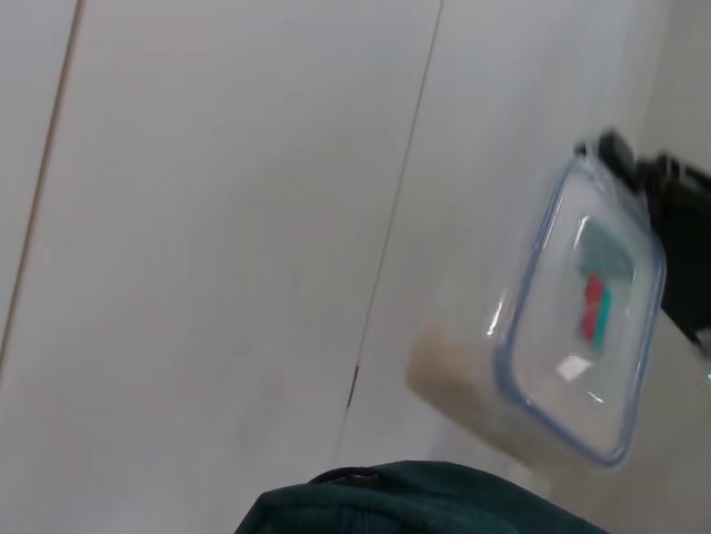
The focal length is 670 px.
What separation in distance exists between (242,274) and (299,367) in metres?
0.123

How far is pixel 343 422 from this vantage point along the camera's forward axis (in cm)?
66.6

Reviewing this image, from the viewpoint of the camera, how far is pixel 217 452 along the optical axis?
513 millimetres

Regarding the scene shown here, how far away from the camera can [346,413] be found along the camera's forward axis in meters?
0.667

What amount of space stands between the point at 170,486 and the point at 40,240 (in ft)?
0.686

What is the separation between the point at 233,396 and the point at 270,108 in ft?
0.707

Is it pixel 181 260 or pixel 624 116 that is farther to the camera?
pixel 624 116

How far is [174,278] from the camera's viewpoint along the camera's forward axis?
0.440m

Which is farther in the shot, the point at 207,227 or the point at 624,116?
the point at 624,116

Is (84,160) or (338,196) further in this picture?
(338,196)

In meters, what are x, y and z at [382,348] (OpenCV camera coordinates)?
(0.036, 0.082, 0.700)

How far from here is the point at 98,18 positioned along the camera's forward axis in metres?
0.358

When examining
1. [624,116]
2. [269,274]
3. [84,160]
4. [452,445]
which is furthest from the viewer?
[624,116]

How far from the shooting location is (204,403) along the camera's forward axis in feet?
1.604

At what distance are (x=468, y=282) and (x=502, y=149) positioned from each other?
0.570 feet

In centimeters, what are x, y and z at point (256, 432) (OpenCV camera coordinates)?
(-7.4, 13.1, 54.8)

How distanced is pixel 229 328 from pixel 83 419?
0.403 ft

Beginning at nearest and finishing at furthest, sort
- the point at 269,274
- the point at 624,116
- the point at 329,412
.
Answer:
the point at 269,274 < the point at 329,412 < the point at 624,116

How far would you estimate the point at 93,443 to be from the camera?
41.4cm

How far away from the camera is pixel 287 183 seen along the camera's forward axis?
514mm

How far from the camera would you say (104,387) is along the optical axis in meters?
0.412

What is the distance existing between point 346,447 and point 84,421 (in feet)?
1.077

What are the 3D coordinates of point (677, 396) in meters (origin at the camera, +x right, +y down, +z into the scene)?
(0.726, 0.279, 1.510)
